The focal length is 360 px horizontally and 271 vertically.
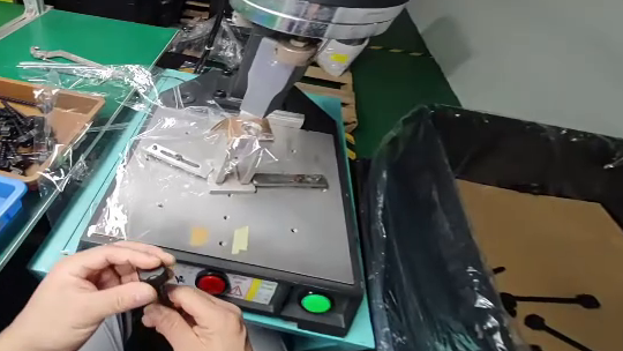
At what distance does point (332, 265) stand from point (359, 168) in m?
0.480

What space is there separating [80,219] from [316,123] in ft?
1.700

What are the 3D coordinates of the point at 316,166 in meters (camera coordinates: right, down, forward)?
(0.006, -0.021, 0.696)

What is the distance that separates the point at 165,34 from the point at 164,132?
26.61 inches

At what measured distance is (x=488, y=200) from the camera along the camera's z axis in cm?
94.5

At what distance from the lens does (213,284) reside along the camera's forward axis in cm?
52.3

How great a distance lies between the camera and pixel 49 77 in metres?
0.535

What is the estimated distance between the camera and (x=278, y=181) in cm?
62.4

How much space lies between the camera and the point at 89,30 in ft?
2.913

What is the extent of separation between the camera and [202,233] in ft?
1.752

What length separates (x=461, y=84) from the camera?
2656 millimetres

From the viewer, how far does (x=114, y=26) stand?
3.052ft

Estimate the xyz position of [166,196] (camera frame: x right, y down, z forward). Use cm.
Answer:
(-21.7, 4.9, 54.0)

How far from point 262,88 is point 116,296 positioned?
0.292 metres

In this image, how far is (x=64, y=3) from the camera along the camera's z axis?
1122mm

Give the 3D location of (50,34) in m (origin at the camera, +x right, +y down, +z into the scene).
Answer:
(-0.756, -0.550, 0.840)
